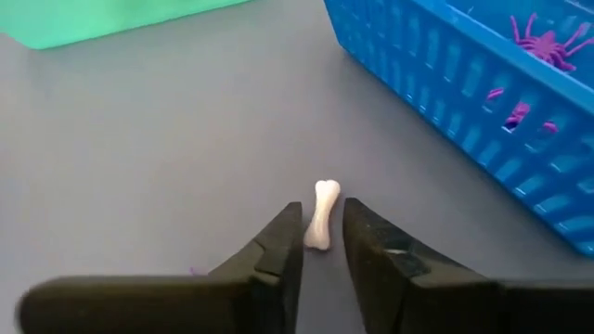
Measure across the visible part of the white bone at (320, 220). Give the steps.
Actual size ~ 2.2 cm
Opposite edges: (315, 248), (328, 180)
Size in pixels = sqrt((328 - 315)**2 + (248 - 180)**2) = 69 px
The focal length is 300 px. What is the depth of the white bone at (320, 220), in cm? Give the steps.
Distance from the camera = focal length * actual size / size in pixels = 300 * 2.2 / 69 = 9.6 cm
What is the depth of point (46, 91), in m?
0.145
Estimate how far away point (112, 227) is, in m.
0.110
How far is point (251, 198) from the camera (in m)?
0.104
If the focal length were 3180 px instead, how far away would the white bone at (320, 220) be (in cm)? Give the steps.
Distance from the camera = focal length * actual size / size in pixels = 3180 * 2.2 / 69 = 101.4 cm
